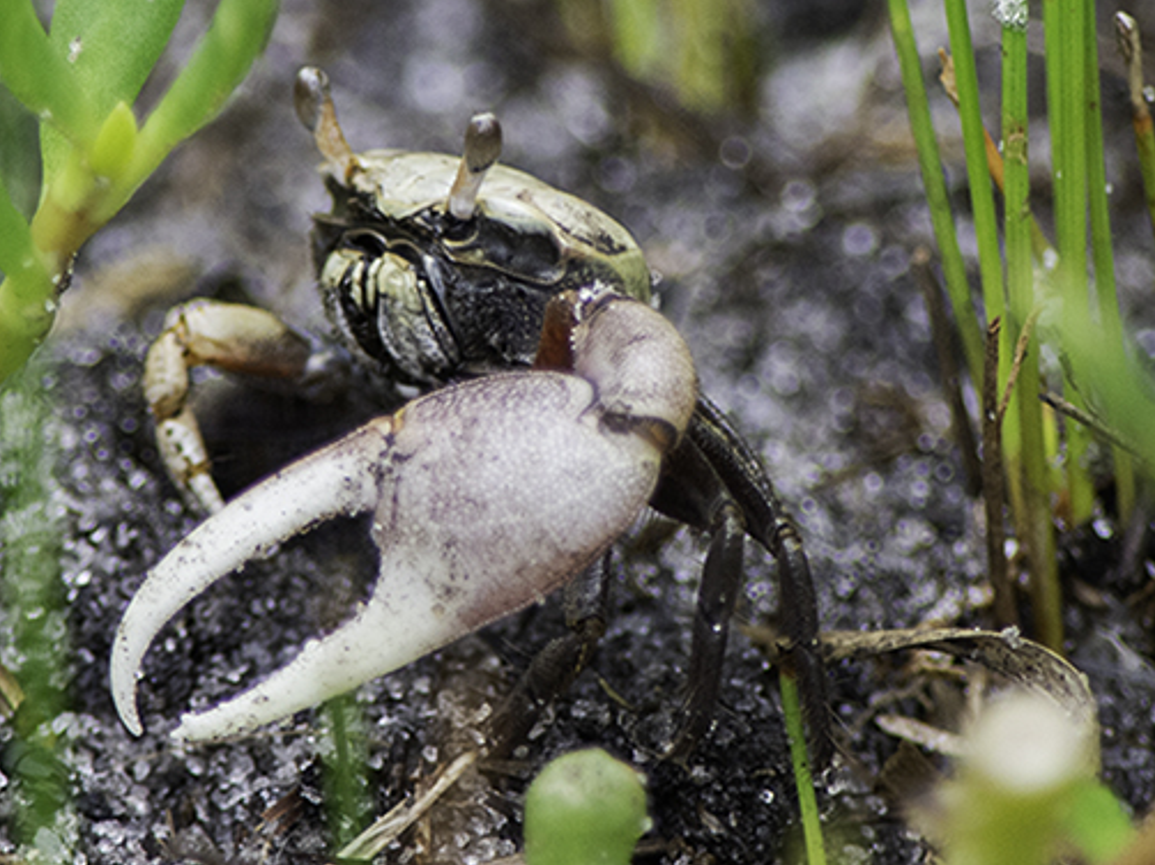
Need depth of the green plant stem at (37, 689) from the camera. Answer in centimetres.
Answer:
Roughly 10.1 centimetres.
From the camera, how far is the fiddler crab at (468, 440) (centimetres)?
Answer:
Roughly 8.8 centimetres.
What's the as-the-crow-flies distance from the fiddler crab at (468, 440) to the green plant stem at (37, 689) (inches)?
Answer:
Roughly 1.0 inches.
